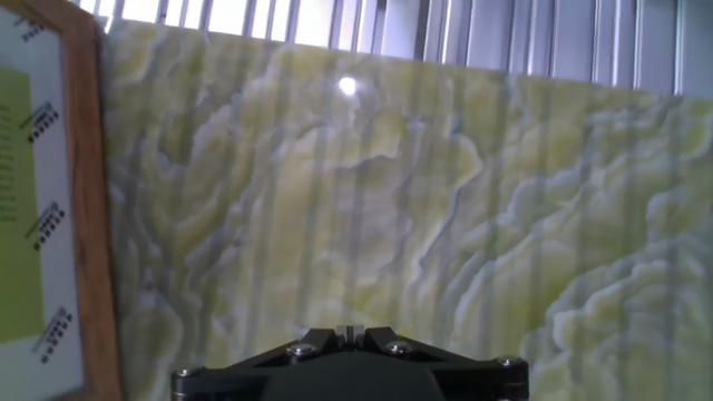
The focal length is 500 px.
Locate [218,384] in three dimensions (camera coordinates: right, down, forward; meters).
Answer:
(-0.032, 0.043, 0.115)

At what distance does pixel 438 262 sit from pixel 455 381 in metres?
0.324

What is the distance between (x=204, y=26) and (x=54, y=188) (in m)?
0.192

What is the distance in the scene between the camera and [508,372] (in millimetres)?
120

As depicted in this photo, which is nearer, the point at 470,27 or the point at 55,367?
the point at 55,367

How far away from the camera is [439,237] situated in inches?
17.43

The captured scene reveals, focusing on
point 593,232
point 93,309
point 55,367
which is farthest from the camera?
point 593,232

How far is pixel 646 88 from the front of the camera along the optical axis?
46.7cm

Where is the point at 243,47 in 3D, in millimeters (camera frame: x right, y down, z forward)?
(-106, -136, 461)

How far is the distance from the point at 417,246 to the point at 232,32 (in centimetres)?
25.8

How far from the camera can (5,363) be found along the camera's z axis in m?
0.332

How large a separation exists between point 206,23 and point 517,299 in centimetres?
37.3

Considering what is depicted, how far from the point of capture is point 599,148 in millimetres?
456

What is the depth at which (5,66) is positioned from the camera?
0.366 metres

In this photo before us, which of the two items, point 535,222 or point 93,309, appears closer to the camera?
point 93,309

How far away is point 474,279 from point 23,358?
1.133 feet

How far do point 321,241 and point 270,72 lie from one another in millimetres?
160

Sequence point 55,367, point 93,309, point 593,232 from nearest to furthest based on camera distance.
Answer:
point 55,367 → point 93,309 → point 593,232

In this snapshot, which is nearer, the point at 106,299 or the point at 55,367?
the point at 55,367

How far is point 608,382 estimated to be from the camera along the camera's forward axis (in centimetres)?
43.0

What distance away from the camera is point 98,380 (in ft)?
1.314

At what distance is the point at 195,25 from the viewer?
0.465m

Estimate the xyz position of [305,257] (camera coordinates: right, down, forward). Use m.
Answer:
(-0.047, 0.054, 0.438)
